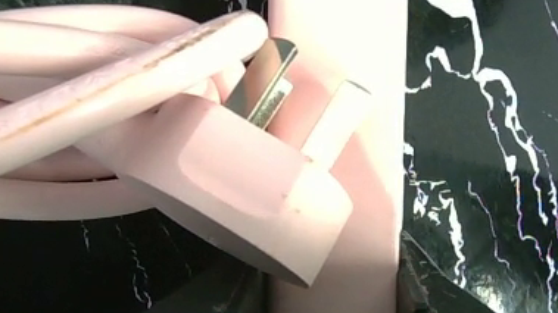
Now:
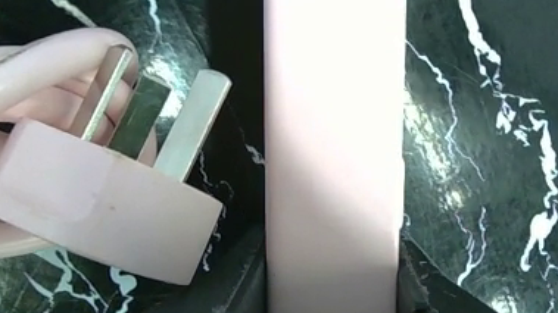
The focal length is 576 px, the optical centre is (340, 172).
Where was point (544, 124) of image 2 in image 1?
[450, 201]
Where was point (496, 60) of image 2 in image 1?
[410, 152]
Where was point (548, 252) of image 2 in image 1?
out of view
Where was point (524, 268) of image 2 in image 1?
out of view
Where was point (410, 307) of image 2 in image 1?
on the gripper
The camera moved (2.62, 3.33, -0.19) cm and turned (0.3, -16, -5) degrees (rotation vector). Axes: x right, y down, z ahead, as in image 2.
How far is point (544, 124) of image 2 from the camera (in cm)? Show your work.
Same point in image 1: (450, 201)
Lens distortion: small
Corrected for the turn = (450, 201) rotated by (-0.3, 16, 5) degrees = (627, 225)
Disparity in y = 225 − 124 = 101 px
Pixels from centre = 225 − 172 = 53 px
Depth = (focal length × move down − pixels from centre × move ahead) / disparity = (576 × 3.33 − 53 × (-0.19)) / 101 = (1918.08 − (-10.07)) / 101 = 1928.15 / 101 = 19.1 cm
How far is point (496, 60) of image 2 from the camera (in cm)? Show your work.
Same point in image 1: (410, 152)
Lens distortion: small
Corrected for the turn = (410, 152) rotated by (-0.3, 16, 5) degrees = (585, 168)
Disparity in y = 168 − 60 = 108 px
Pixels from centre = 168 − 172 = -4 px
Depth = (focal length × move down − pixels from centre × move ahead) / disparity = (576 × 3.33 − (-4) × (-0.19)) / 108 = (1918.08 − 0.76) / 108 = 1917.32 / 108 = 17.8 cm
